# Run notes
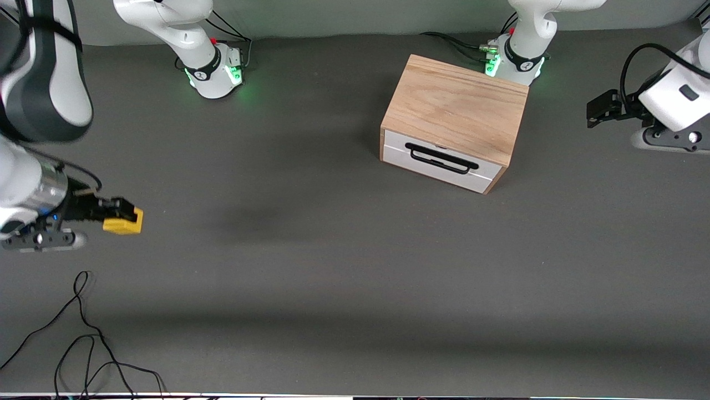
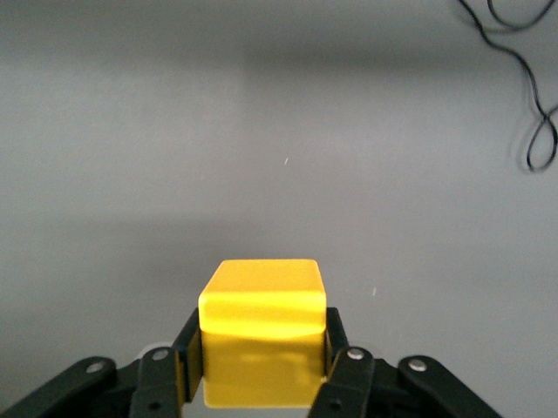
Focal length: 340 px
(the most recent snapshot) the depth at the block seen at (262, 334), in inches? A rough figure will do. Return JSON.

{"value_in": 5}

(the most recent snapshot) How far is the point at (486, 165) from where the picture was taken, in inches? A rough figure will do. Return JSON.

{"value_in": 18}

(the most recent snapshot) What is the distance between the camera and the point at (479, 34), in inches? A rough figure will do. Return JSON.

{"value_in": 17}

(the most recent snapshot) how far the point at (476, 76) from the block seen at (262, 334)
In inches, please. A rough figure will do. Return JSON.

{"value_in": 19}

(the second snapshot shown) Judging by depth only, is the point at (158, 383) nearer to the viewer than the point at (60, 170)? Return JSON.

{"value": true}

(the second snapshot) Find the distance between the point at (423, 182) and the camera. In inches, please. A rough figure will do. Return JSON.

{"value_in": 19}

